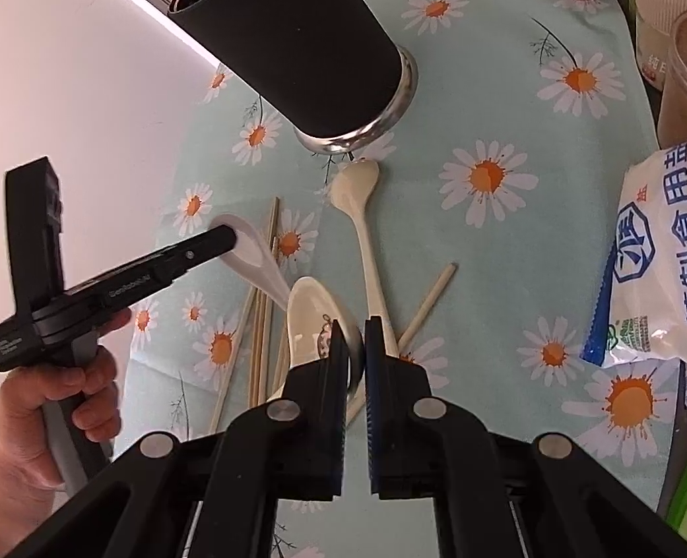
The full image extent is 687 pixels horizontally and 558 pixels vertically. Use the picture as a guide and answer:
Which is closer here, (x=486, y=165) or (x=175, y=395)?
(x=486, y=165)

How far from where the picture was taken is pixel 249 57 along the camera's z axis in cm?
22.0

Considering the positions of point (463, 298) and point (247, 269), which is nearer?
point (463, 298)

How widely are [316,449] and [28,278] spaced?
0.634 ft

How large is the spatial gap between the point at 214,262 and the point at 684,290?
345 millimetres

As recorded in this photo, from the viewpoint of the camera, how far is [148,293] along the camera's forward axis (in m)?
0.203

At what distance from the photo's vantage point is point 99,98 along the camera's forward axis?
124.0 cm

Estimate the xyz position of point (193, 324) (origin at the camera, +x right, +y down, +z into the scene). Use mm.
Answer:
(-135, 44, 348)

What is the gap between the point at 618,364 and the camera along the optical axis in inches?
6.78

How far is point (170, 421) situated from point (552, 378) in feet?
1.028

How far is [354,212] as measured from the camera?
27.3 cm

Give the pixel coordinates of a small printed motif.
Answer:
(324, 336)

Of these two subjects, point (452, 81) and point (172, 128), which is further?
point (172, 128)

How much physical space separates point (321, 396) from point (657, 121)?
0.242m

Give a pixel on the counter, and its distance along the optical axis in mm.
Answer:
[496, 111], 244 mm

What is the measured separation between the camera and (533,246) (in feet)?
0.697

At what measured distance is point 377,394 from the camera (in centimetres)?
8.9

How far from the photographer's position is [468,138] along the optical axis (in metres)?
0.251

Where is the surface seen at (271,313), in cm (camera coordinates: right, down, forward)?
(-5.4, 2.6, 30.1)
